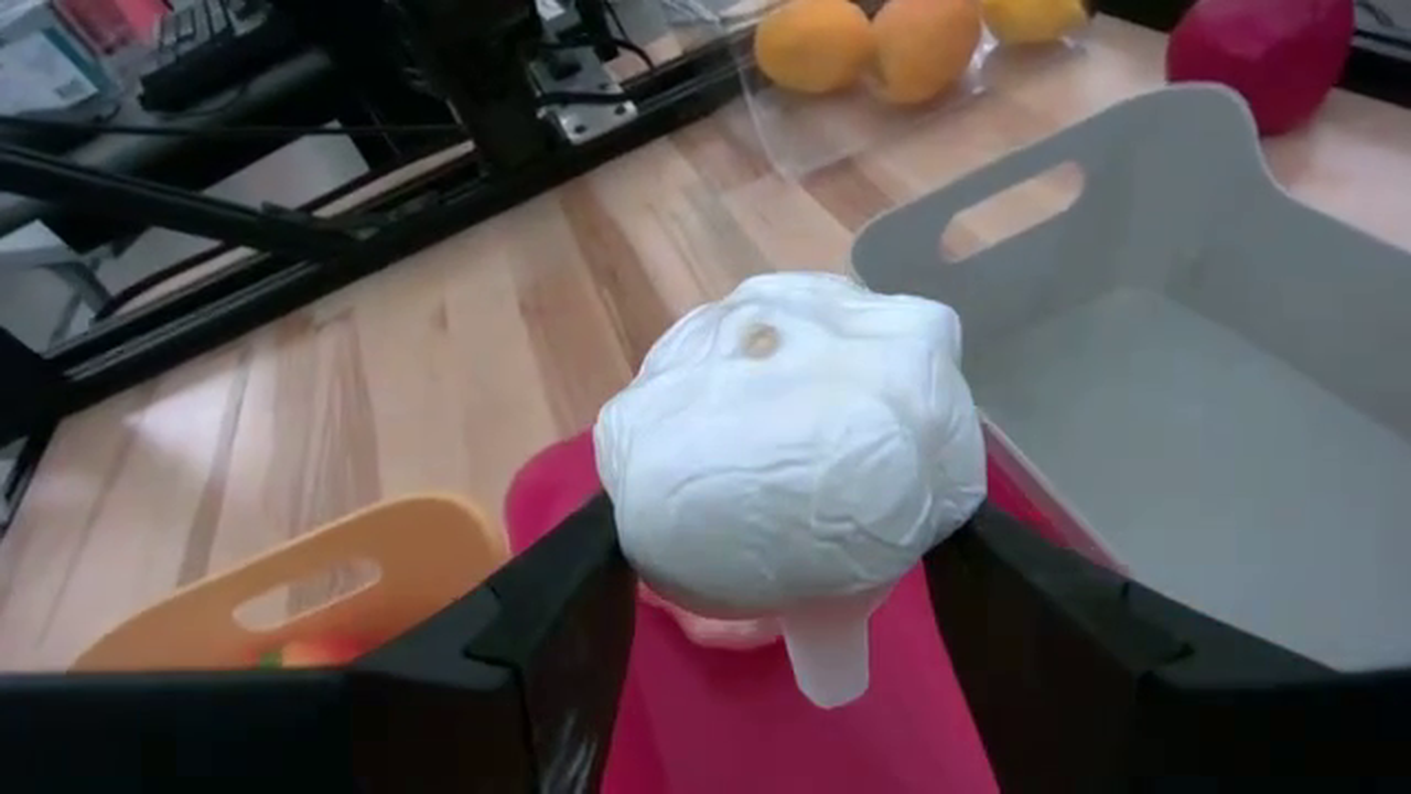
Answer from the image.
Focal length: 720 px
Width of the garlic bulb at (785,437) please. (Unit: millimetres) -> I'd put it at 47 mm.
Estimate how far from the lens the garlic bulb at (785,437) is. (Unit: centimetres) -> It's about 8.5 cm away.
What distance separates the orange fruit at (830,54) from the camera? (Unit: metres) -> That's 0.426 m.
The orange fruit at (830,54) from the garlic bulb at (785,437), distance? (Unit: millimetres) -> It's about 406 mm.
